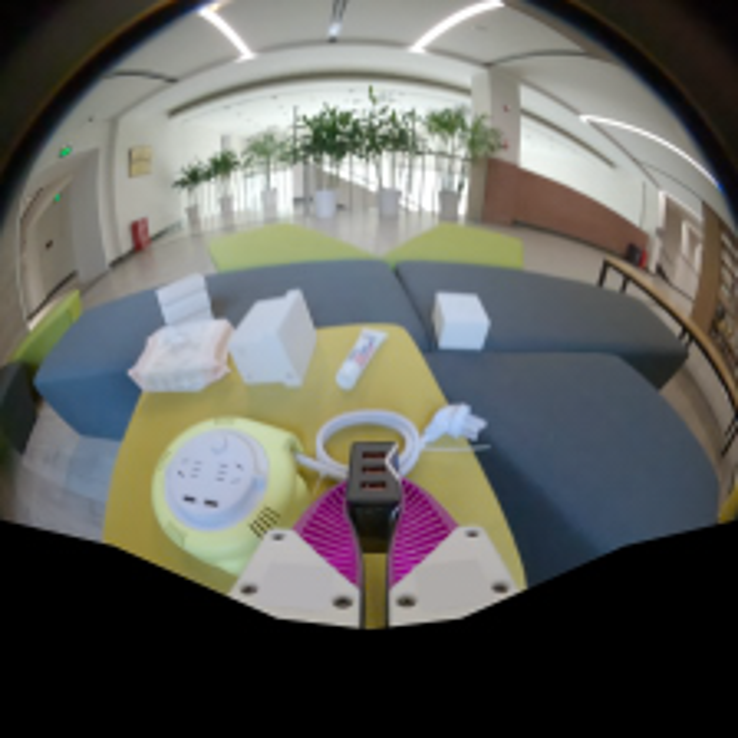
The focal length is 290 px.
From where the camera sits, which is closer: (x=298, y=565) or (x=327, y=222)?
(x=298, y=565)

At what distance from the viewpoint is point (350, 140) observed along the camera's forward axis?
9.244 ft

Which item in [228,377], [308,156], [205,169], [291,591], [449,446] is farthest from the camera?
[205,169]

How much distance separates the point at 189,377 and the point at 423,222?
379.0 centimetres

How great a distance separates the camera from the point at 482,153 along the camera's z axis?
3.085 m

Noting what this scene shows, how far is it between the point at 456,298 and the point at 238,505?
473 millimetres

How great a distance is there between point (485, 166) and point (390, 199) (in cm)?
176.2

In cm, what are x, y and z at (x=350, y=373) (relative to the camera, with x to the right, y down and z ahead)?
(-2.1, 0.6, 32.5)

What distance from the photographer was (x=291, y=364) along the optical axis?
0.315m

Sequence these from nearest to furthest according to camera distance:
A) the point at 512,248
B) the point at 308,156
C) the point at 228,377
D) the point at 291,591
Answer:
1. the point at 291,591
2. the point at 228,377
3. the point at 512,248
4. the point at 308,156

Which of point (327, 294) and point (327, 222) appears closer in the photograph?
point (327, 294)

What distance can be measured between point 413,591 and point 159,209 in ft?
20.565

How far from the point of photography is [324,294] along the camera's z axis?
2.074ft

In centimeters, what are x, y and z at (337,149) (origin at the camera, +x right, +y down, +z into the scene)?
(-41.2, -282.1, 290.6)

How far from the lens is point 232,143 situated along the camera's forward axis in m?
3.765

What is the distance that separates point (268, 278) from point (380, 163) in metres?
3.988

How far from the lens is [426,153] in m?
3.235

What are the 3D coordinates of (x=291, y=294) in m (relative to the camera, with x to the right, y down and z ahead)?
(-0.100, -0.094, 0.352)

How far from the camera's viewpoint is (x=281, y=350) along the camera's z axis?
0.303 m

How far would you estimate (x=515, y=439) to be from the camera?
331mm

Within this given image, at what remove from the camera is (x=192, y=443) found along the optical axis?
0.215 m

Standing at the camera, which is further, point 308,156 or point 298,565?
point 308,156

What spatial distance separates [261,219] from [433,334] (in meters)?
4.359
